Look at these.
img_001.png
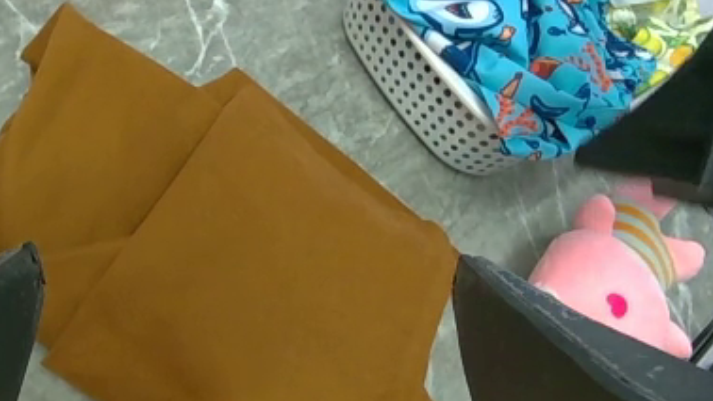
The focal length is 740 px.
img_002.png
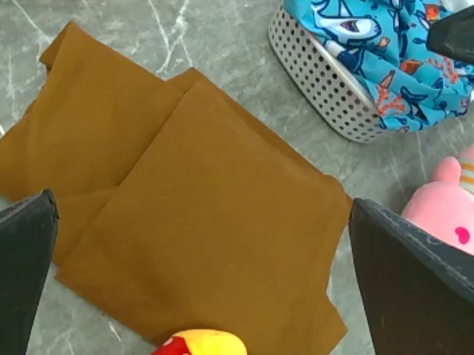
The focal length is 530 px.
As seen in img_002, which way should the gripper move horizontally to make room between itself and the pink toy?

left

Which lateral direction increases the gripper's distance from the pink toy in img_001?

left

